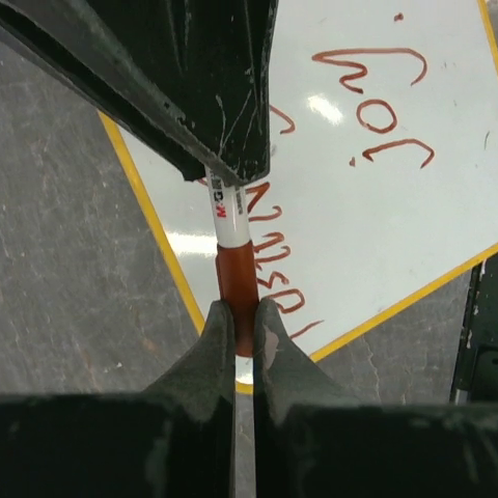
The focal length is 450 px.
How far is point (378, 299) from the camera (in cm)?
29.8
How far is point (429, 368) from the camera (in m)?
0.44
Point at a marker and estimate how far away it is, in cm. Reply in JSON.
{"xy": [234, 259], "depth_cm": 13.1}
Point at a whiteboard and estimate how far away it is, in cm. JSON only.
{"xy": [393, 197], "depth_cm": 29.9}
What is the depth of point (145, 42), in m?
0.08
